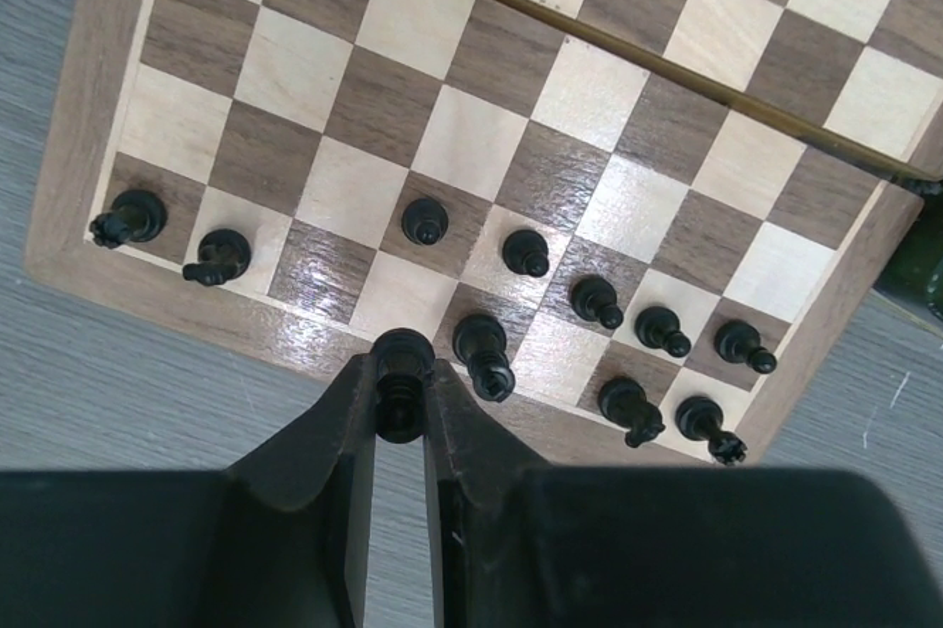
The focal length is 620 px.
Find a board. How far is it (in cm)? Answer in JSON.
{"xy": [302, 88], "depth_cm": 19.6}
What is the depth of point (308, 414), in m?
0.103
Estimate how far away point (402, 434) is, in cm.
14.3
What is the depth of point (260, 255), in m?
0.212
